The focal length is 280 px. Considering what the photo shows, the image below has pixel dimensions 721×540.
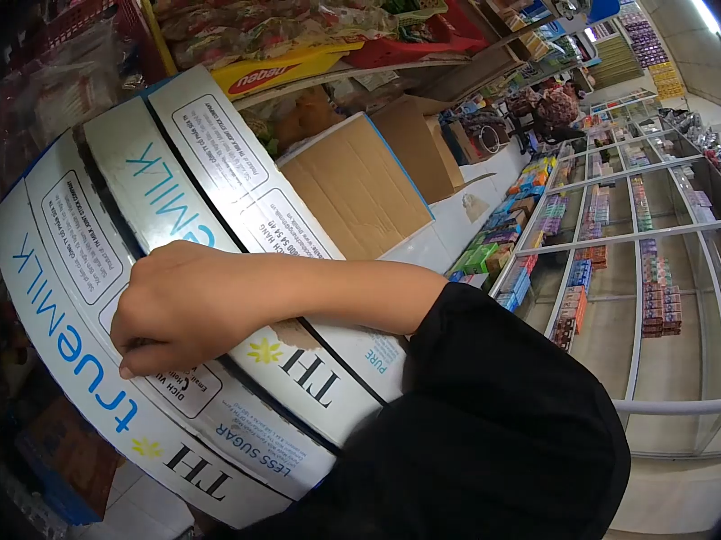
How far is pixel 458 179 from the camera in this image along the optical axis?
3.326 feet

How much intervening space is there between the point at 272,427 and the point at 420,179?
678mm

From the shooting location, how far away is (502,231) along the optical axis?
5.357 ft

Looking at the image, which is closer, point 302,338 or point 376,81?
point 302,338

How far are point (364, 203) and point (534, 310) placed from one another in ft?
4.55

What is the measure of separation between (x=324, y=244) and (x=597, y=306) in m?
1.58

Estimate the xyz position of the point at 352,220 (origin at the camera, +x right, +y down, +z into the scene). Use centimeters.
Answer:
(-1.6, -10.4, 57.8)

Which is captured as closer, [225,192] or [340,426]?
[225,192]

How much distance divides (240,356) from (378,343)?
132 millimetres

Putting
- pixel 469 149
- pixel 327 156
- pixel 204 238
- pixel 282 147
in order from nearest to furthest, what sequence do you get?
pixel 204 238 < pixel 327 156 < pixel 282 147 < pixel 469 149

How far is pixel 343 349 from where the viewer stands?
246 mm

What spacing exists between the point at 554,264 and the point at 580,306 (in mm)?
1016

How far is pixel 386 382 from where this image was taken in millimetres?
270

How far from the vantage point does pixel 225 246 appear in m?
0.20

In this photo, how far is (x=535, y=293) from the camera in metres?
1.53

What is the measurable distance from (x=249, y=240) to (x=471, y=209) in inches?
78.70

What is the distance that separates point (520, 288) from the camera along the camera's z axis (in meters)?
1.24

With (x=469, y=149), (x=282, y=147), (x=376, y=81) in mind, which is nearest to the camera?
(x=282, y=147)

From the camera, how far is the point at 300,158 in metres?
0.55

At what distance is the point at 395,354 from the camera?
275mm

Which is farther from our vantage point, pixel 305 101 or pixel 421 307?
pixel 305 101

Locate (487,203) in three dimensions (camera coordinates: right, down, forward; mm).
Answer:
(1004, -536, 2012)

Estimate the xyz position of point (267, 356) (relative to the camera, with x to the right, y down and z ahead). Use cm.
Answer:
(-7.4, 6.8, 20.5)
